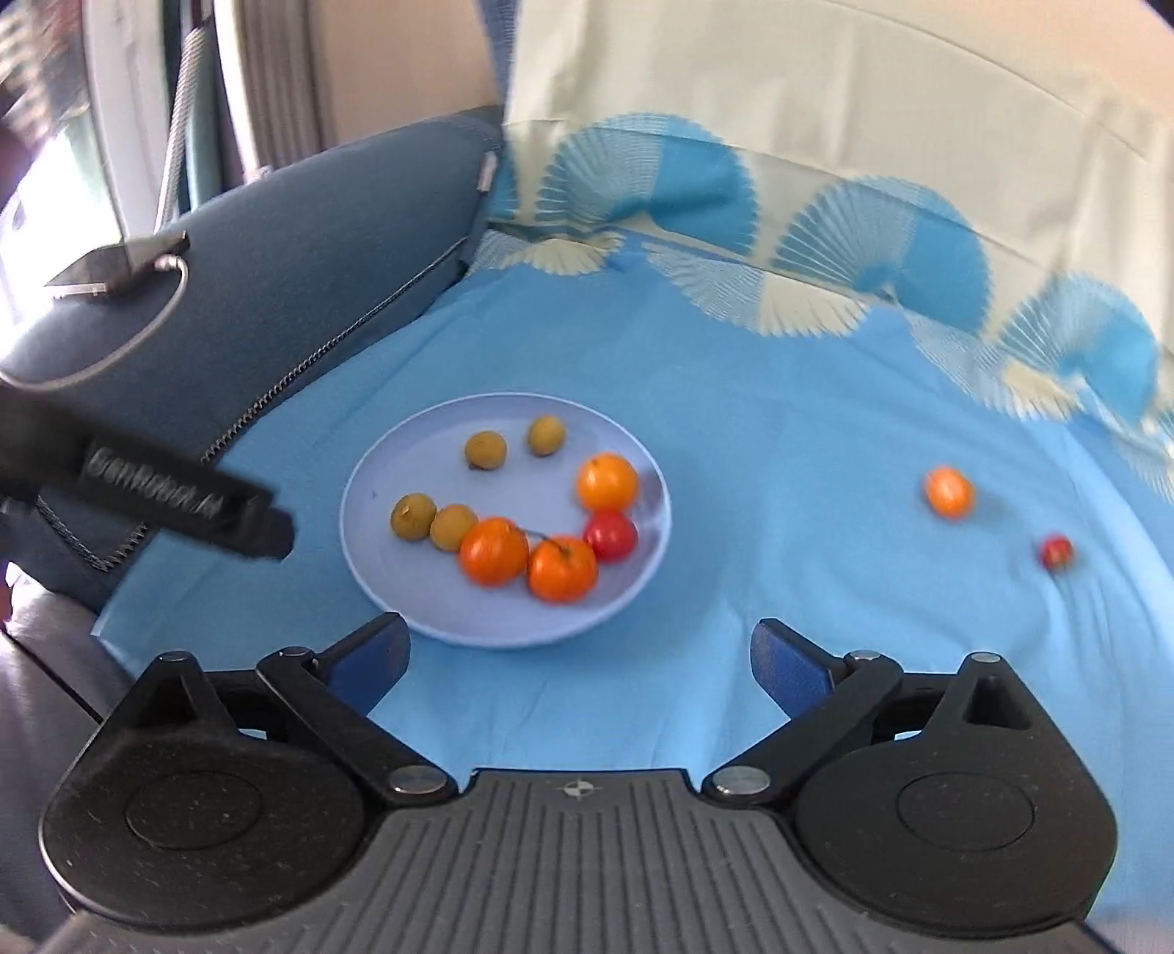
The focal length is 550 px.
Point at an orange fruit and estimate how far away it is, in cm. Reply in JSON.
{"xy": [609, 485], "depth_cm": 32.1}
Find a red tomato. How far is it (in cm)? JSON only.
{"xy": [609, 531], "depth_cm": 30.4}
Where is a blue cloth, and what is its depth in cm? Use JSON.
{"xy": [797, 452], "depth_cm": 38.9}
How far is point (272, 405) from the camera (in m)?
0.366
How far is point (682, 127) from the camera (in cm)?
49.5
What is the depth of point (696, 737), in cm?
24.5
